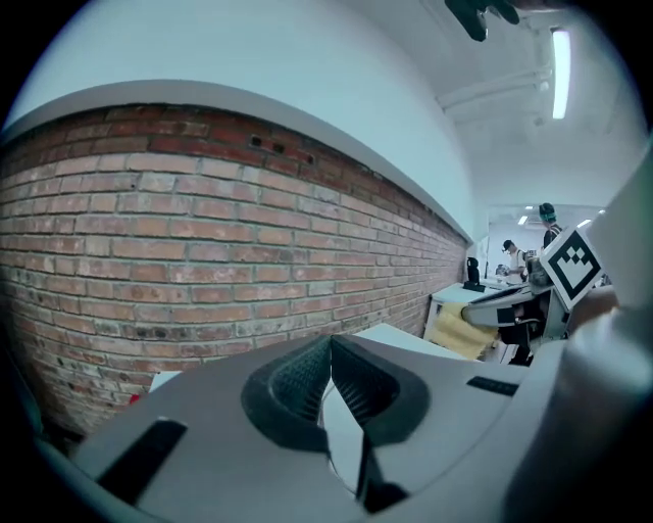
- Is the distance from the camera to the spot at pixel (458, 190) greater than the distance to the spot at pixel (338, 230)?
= yep
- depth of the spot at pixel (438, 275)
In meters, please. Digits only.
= 1.298
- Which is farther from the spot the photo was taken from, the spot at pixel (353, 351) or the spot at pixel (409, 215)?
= spot at pixel (409, 215)
